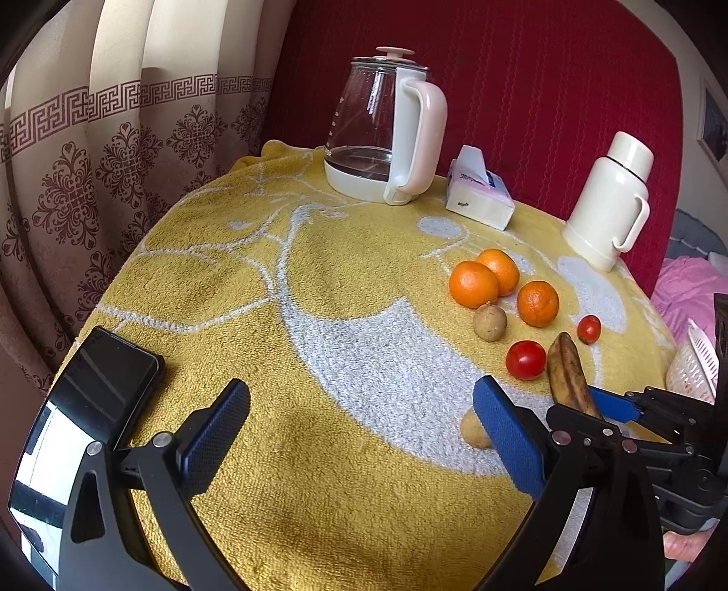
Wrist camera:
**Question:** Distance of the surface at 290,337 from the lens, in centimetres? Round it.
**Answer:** Approx. 17 cm

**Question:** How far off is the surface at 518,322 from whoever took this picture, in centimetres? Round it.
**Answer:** Approx. 22 cm

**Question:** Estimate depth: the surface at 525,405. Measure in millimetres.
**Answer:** Approx. 156 mm

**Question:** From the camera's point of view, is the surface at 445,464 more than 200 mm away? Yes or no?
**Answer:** No

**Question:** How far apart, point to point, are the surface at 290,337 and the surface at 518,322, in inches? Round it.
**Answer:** Approx. 7 in

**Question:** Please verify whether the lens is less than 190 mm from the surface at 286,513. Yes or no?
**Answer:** Yes

